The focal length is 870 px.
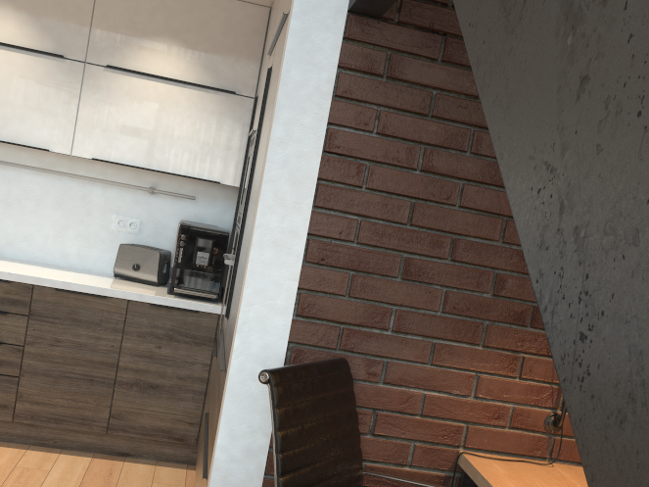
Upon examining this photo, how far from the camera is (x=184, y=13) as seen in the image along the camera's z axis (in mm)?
4565

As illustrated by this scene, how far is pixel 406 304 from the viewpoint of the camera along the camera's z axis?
2.67m

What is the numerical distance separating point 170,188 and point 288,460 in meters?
2.95

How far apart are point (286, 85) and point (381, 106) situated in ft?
0.95

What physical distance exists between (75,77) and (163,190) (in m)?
0.76

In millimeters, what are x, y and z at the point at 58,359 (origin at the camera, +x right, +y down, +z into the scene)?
(-1306, 570, 4326)

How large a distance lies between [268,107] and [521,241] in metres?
2.27

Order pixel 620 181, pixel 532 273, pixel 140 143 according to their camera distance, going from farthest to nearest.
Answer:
pixel 140 143
pixel 532 273
pixel 620 181

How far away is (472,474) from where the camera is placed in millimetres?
2558

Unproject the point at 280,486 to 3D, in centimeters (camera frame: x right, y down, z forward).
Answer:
(-11, 61, 217)

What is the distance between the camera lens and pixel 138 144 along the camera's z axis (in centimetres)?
457

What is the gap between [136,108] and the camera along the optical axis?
456 cm

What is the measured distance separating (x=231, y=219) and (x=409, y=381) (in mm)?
2485

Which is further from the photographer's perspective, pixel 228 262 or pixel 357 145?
pixel 228 262

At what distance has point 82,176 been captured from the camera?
481 centimetres

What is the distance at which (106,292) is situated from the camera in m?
4.32

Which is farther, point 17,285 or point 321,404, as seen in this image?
point 17,285

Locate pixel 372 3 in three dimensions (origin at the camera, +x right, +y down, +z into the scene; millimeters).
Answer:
(135, -663, 2443)

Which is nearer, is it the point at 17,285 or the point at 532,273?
the point at 532,273

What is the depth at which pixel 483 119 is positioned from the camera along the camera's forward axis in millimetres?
2659

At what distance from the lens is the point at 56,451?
435 cm

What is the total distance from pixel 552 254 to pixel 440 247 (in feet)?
6.35

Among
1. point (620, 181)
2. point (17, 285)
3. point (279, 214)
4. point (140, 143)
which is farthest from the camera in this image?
point (140, 143)
